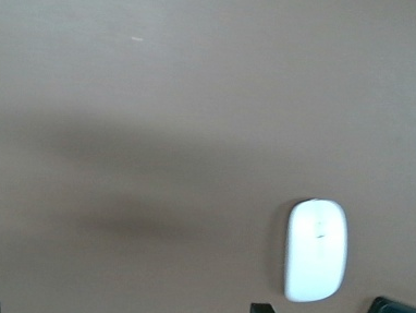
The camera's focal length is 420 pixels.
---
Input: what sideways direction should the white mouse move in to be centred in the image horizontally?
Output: Left.
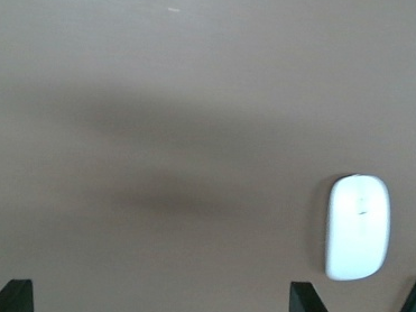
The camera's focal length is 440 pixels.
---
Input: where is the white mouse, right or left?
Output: Right.
